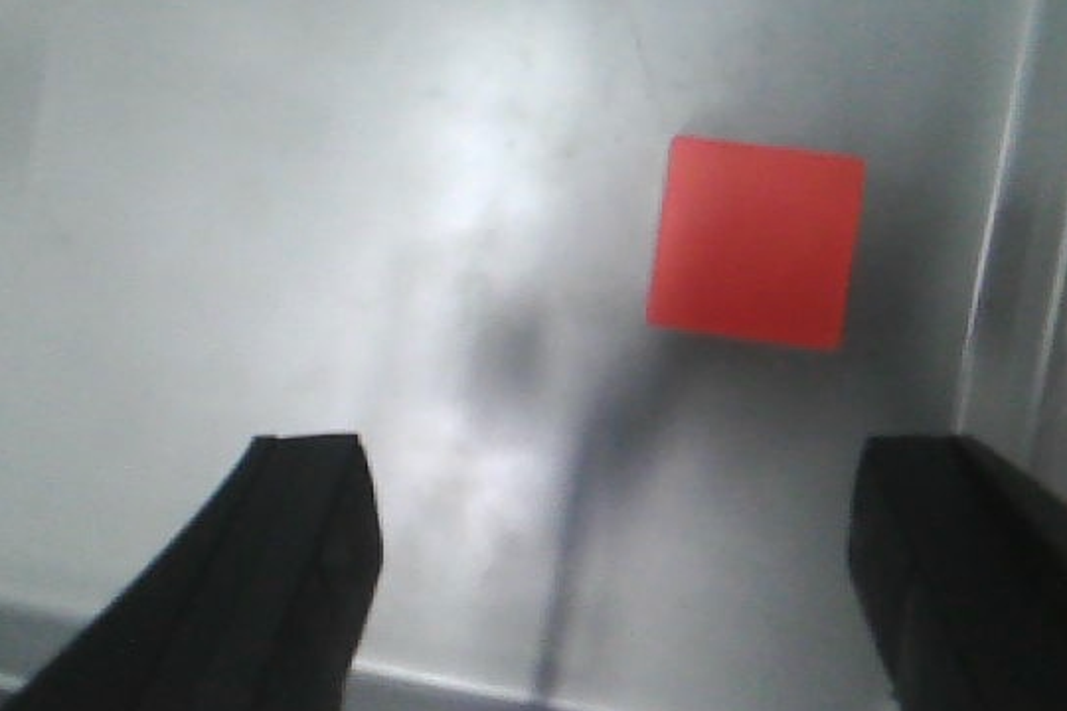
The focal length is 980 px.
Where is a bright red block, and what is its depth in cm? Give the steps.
Pixel: (759, 218)
Edges: (742, 339), (770, 147)
Size in pixels = √((770 - 742)² + (339 - 147)²) = 194 px
Actual size ≈ 3.7 cm
Distance from the camera = focal length · actual size / size in pixels = 980 · 3.7 / 194 = 18.7 cm
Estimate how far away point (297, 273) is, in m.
0.23
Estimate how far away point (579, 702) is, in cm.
22.4
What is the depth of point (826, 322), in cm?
18.6
